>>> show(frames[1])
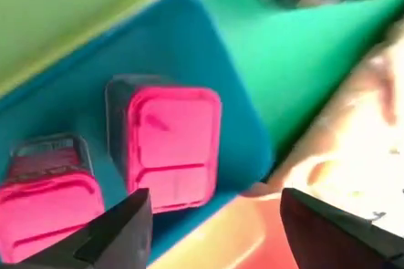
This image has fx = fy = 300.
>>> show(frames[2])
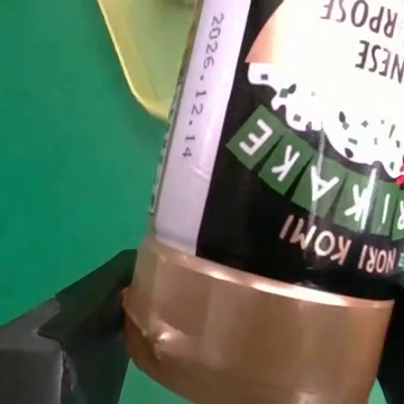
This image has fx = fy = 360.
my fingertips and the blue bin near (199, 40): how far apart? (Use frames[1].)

It measures 10.8 cm.

